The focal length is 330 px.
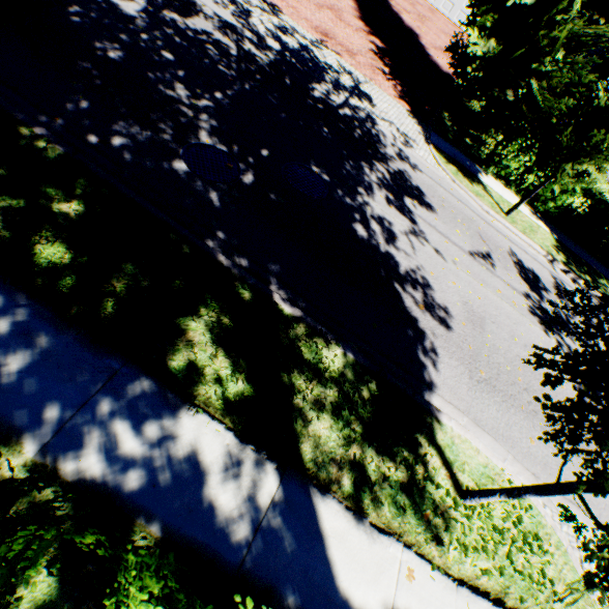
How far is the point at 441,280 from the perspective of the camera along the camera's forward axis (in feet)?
25.8

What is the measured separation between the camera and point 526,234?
38.5 feet

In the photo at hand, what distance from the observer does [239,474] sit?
12.4 feet

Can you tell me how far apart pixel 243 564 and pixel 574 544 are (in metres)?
5.54

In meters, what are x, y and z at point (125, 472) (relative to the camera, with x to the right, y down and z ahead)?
(-1.76, 1.66, 3.37)

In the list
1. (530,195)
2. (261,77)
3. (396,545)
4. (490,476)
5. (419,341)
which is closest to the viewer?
(396,545)

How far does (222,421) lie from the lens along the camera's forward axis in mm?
4000

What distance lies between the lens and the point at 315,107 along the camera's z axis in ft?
32.3

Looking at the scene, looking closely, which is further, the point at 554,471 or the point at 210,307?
the point at 554,471

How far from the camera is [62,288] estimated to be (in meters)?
3.95

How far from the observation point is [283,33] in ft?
38.7

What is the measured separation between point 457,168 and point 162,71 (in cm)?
1020

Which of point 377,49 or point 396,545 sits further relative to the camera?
point 377,49

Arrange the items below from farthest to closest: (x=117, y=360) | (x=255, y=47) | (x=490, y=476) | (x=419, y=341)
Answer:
(x=255, y=47) > (x=419, y=341) > (x=490, y=476) > (x=117, y=360)

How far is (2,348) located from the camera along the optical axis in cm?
346

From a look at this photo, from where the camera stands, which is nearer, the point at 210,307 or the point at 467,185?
the point at 210,307

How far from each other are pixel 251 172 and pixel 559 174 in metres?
9.98

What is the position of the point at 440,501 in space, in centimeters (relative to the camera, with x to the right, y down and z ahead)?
(192, 276, 467)

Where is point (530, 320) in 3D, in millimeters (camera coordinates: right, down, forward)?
(6058, 420, 8707)

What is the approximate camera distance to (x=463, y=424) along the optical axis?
5.78 m

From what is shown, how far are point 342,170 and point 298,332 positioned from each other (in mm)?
5325

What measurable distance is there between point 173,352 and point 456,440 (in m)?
4.54

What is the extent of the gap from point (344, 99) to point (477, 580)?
1258 centimetres
